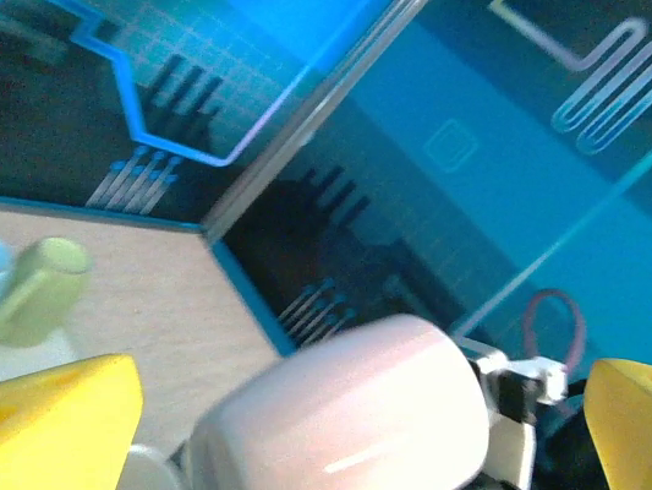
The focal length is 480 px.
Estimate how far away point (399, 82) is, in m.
0.903
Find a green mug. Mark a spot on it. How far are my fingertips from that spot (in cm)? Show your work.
Where the fingertips would meet: at (361, 382), depth ≈ 9.3 cm
Green mug: at (51, 270), depth ≈ 48.1 cm
Ahead = object depth - fingertip depth = 48.1 - 9.3 = 38.8 cm
Right of the fingertips ≈ -31.0 cm
Down from the fingertips ≈ 2.9 cm
Straight-line distance = √(ahead² + right² + down²) = √(38.8² + (-31.0)² + 2.9²) = 49.7 cm
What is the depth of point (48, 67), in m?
0.589
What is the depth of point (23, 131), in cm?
62.7
